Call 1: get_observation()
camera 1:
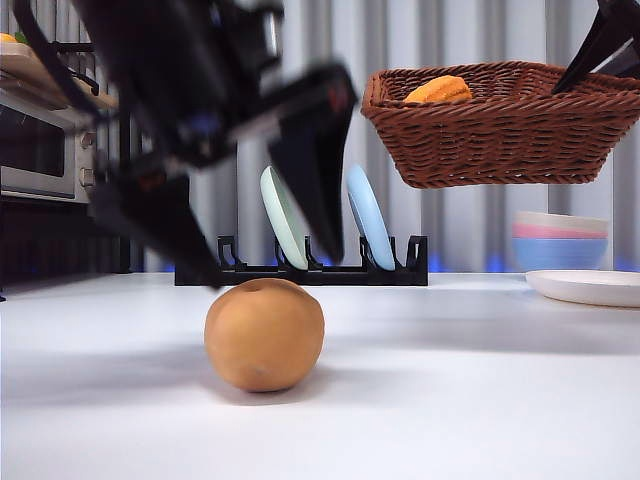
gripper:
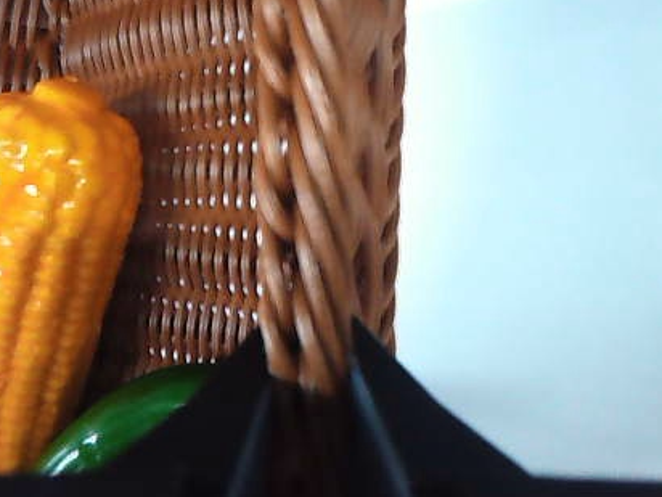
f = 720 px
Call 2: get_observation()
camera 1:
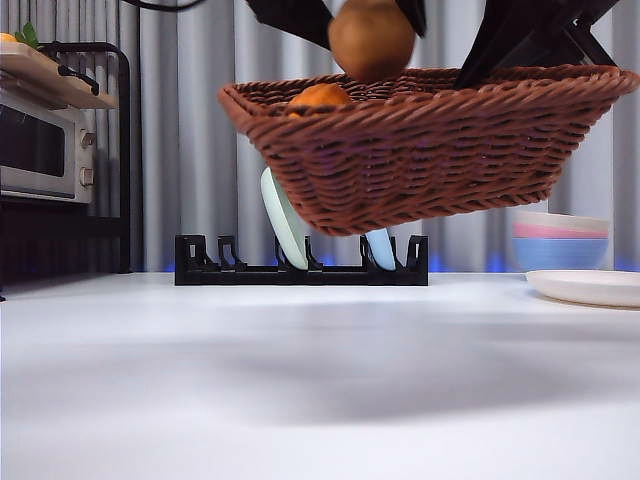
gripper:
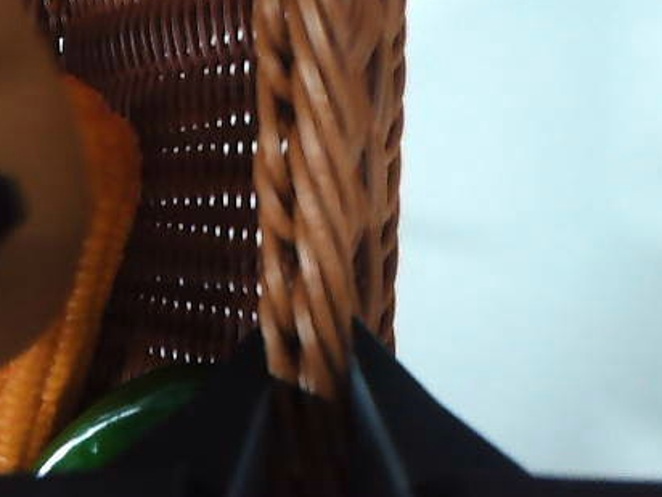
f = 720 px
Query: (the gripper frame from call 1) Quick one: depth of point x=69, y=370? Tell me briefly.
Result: It's roughly 0.213 meters from the lens.
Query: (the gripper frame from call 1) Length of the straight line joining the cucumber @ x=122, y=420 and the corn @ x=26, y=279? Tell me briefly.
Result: roughly 0.048 meters
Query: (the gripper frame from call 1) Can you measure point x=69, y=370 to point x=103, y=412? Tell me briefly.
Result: approx 0.029 meters
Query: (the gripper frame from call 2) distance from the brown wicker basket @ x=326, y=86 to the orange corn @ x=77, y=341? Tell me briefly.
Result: Approximately 0.128 meters.
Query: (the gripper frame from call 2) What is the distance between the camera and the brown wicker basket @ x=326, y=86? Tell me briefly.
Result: 0.107 meters or so.
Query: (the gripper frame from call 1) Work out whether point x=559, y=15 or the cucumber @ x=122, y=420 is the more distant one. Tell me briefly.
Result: Point x=559, y=15 sits farther back.
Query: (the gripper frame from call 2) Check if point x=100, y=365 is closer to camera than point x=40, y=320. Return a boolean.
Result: false
